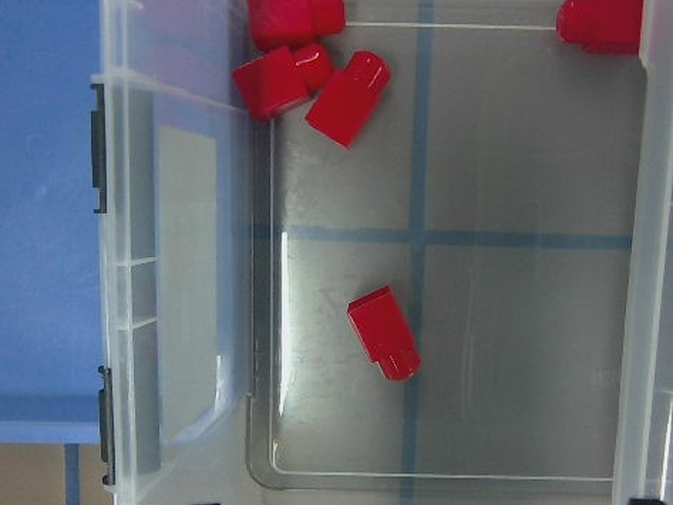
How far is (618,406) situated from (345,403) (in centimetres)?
18.5

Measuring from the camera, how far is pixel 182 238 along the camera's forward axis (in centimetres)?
32.1

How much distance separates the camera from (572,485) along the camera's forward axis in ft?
1.444

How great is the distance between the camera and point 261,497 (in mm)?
454

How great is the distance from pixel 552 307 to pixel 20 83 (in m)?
0.379

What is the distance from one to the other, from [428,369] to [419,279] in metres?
0.062

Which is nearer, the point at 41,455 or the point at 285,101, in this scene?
the point at 285,101

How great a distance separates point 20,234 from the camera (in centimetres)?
45.3

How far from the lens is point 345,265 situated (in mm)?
436

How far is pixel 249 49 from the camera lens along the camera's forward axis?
16.00 inches

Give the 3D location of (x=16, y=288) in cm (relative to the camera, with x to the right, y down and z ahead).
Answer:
(-21.6, 2.4, 45.7)

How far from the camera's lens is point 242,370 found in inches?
17.04

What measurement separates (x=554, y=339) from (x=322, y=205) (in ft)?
0.585

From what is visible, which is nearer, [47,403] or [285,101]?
[285,101]

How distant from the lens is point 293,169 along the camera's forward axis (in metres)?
0.430

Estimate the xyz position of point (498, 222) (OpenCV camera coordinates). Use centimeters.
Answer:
(10.6, -2.0, 42.7)

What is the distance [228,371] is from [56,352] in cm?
13.7

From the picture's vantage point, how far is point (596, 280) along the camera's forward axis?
425 millimetres

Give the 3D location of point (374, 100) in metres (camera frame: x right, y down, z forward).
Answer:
(0.023, -0.089, 0.390)

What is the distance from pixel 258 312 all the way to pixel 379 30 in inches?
7.75
